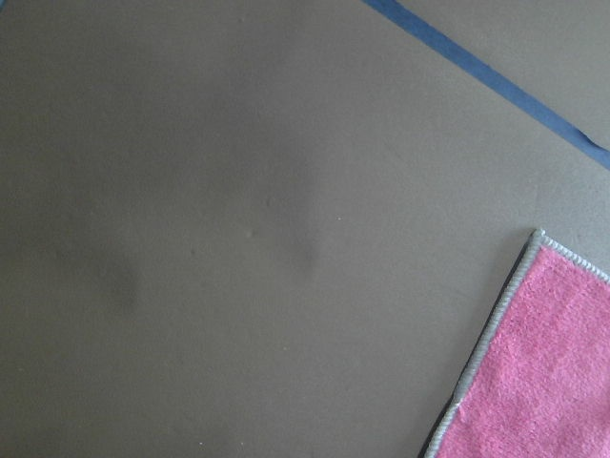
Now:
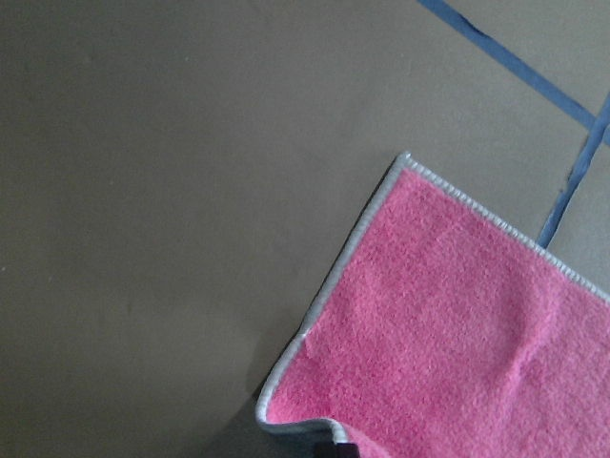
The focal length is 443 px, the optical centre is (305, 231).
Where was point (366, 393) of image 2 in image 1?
[508, 444]
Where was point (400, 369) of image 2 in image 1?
[535, 421]
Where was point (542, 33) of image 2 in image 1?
out of view
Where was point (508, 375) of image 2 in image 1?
out of view
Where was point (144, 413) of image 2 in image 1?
out of view
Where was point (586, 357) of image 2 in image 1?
out of view
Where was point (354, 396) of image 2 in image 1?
[499, 448]
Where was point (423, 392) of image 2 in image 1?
[552, 436]
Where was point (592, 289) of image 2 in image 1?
out of view
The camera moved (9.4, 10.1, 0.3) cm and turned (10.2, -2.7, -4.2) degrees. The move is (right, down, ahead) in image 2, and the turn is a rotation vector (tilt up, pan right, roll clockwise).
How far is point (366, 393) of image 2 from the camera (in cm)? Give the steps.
Same point in image 1: (508, 444)
Lens distortion: small
Without the rotation = (508, 444) rotated by (-10.2, 2.7, 4.2) degrees = (538, 576)
Shift in y = 576 − 393 = 183 px
Pixels from centre = 576 − 231 = 345 px
Depth = (focal length × move down − pixels from centre × move ahead) ÷ shift = (443 × 10.1 − 345 × 0.3) ÷ 183 = (4474.3 − 103.5) ÷ 183 = 4370.8 ÷ 183 = 23.9 cm
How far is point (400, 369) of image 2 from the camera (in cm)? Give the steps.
Same point in image 1: (535, 421)
Lens distortion: small
Without the rotation = (535, 421) rotated by (-10.2, 2.7, 4.2) degrees = (569, 551)
Shift in y = 551 − 369 = 182 px
Pixels from centre = 551 − 231 = 320 px
Depth = (focal length × move down − pixels from centre × move ahead) ÷ shift = (443 × 10.1 − 320 × 0.3) ÷ 182 = (4474.3 − 96) ÷ 182 = 4378.3 ÷ 182 = 24.1 cm
